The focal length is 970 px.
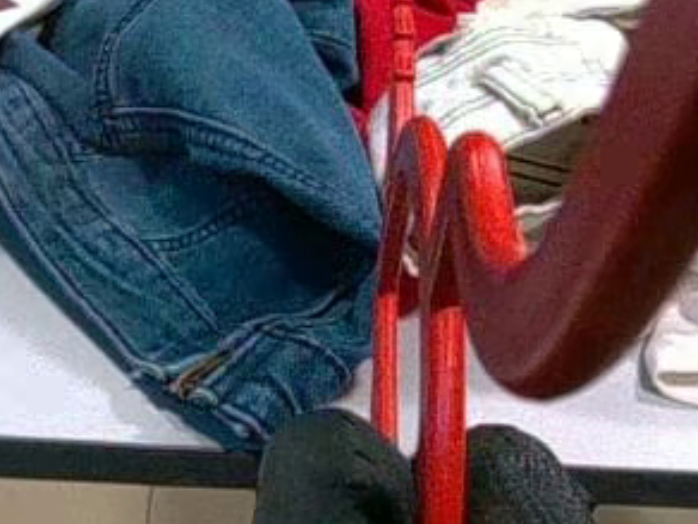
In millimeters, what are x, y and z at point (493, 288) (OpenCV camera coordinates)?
(9, 2, 61)

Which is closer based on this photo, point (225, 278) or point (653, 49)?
point (653, 49)

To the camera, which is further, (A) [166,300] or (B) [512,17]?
(B) [512,17]

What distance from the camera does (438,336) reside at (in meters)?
0.08

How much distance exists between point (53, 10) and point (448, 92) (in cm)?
18.7

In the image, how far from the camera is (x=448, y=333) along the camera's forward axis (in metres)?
0.08

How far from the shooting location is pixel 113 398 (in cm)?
28.8

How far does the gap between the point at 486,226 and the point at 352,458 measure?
0.069 feet

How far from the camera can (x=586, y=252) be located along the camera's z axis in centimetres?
5.2

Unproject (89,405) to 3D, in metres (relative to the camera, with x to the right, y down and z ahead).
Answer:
(-0.078, 0.043, 0.283)

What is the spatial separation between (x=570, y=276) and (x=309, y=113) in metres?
0.30

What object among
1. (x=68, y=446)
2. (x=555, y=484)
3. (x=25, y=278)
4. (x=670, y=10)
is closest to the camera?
(x=670, y=10)

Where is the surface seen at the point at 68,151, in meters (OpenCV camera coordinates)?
(-0.107, -0.041, 0.371)

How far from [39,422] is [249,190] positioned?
0.336 feet

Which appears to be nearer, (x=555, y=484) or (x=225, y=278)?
(x=555, y=484)

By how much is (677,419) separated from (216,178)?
0.18 meters

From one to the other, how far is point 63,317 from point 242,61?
11.0cm

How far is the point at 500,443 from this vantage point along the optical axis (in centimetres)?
7.9

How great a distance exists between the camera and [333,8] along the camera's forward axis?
0.43m

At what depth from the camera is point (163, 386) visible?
0.29 metres

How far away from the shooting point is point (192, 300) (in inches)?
12.66

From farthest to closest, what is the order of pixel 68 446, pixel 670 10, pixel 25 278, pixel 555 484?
pixel 25 278 > pixel 68 446 > pixel 555 484 > pixel 670 10

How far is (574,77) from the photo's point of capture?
359 millimetres
